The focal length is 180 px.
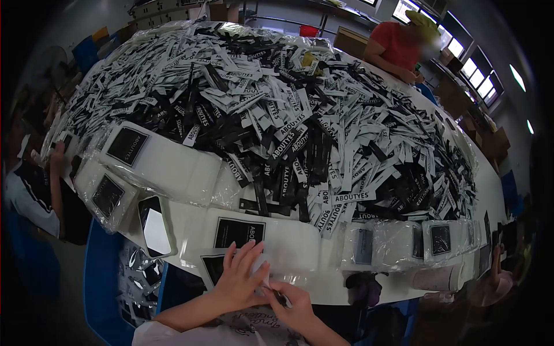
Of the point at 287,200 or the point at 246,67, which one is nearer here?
the point at 287,200

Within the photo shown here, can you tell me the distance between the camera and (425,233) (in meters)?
0.319

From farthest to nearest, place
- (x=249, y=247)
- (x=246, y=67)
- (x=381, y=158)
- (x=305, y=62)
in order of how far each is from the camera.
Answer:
(x=305, y=62)
(x=246, y=67)
(x=381, y=158)
(x=249, y=247)

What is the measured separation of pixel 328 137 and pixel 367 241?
27.8 centimetres

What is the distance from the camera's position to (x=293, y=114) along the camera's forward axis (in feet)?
1.423

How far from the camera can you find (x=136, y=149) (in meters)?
0.305

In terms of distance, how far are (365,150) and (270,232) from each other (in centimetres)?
33.0

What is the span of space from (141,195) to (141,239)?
114 mm

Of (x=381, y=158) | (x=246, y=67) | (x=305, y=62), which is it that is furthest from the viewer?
(x=305, y=62)

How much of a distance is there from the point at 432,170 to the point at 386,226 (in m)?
0.253

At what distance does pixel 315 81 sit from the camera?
0.536 metres

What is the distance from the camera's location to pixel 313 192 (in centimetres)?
41.7

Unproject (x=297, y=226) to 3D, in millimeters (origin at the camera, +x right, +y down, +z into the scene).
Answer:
(48, 113, 355)

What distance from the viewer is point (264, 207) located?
15.64 inches

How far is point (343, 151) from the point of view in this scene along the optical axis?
16.72 inches

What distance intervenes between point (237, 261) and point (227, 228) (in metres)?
0.108

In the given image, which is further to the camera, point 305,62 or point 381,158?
point 305,62

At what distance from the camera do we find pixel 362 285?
12.72 inches

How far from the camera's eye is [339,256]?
377 mm

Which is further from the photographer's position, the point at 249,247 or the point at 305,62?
the point at 305,62

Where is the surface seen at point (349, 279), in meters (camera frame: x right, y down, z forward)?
(0.186, 0.263, 0.347)

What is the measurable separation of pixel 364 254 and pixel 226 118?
46.2cm

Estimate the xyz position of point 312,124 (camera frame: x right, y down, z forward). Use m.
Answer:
(0.100, -0.124, 0.447)
